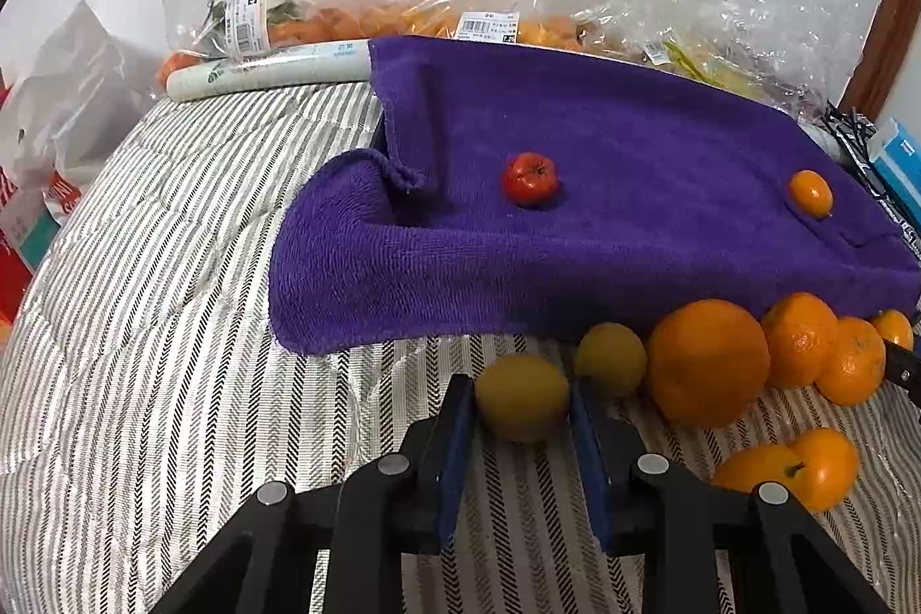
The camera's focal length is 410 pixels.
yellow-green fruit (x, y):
<522, 398>
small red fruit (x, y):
<530, 179>
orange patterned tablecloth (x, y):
orange patterned tablecloth not visible
